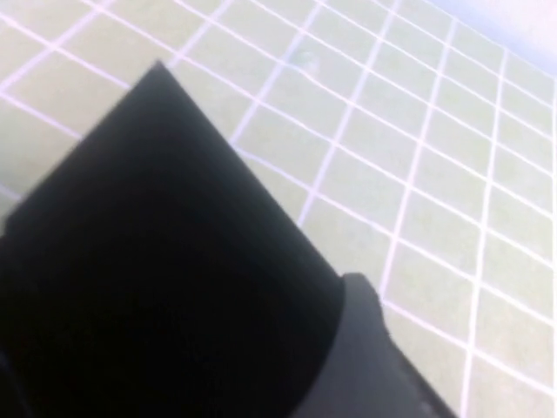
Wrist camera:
Does the point at x=333, y=387 lie farther from the camera than the point at x=253, y=144?
No.
Which has more distance from the camera: the point at x=495, y=213 or the point at x=379, y=376?
point at x=495, y=213
Estimate the distance between the camera and the point at x=465, y=178. (in centimetres) Number only.
31.1
How long would a straight line from the point at x=333, y=387 to the point at x=379, y=376 be (centimetres)? Number only.
0.7
